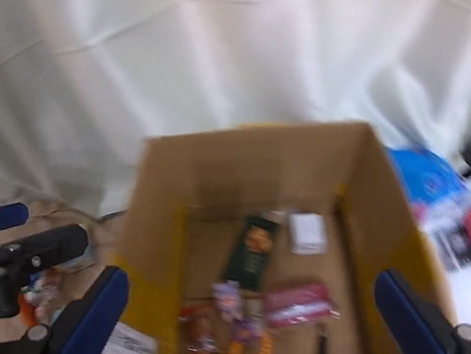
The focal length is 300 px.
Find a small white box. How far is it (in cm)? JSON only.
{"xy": [307, 233], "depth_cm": 36.6}
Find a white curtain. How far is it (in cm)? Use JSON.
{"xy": [251, 1], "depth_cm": 28.2}
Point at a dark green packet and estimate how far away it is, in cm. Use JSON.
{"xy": [253, 250], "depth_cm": 36.7}
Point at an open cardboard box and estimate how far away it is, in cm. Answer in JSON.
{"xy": [164, 204], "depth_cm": 33.3}
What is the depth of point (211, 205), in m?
0.39
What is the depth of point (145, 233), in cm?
27.6
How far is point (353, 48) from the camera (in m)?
0.33
